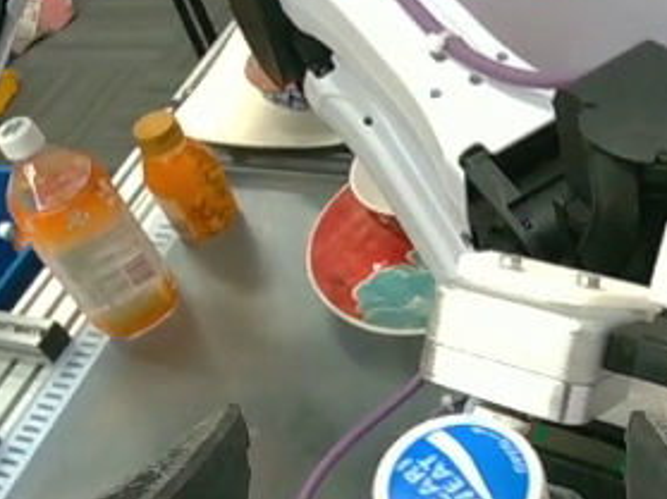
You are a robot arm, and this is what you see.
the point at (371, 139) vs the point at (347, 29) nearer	The point at (347, 29).
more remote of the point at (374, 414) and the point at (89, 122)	The point at (89, 122).
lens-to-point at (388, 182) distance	53.7 centimeters.
